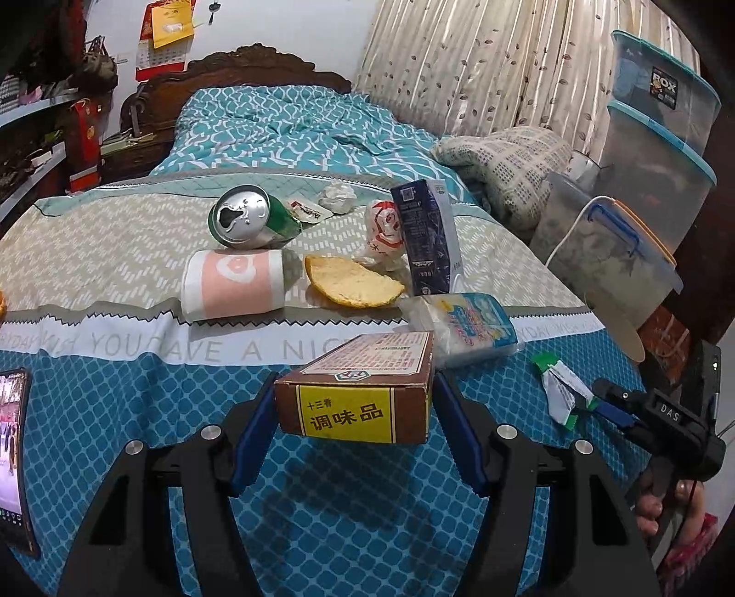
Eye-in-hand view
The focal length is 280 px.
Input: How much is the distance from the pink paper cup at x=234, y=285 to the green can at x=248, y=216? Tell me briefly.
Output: Straight line: 0.060 metres.
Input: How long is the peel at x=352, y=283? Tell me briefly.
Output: Best guess, 0.088 metres.
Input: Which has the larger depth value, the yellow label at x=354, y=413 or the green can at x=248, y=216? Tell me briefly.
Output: The green can, by depth.
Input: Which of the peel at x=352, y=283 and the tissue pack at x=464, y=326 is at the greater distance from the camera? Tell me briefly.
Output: The peel is the more distant one.
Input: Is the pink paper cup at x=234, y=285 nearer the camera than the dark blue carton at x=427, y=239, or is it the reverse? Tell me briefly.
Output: Going with the pink paper cup.
